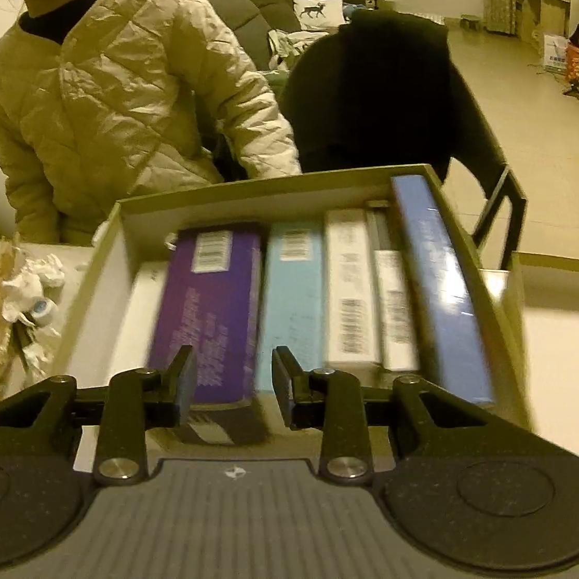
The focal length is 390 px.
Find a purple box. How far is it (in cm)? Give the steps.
Position in the image: (211, 292)
Opposite edges: (153, 336), (256, 333)
Span in the image = √((256 − 153)² + (336 − 333)²) = 103 px
Physical span ≈ 6.5 cm
Depth = focal length × physical span ÷ span in the image = 390 × 6.5 ÷ 103 = 24.6 cm
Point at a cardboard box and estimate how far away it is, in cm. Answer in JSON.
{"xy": [139, 226], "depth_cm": 31.2}
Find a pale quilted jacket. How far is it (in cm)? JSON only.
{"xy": [90, 118], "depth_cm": 50.4}
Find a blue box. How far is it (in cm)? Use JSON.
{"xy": [459, 362], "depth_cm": 15.8}
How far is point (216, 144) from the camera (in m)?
0.729
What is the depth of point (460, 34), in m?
3.032
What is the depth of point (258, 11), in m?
1.827
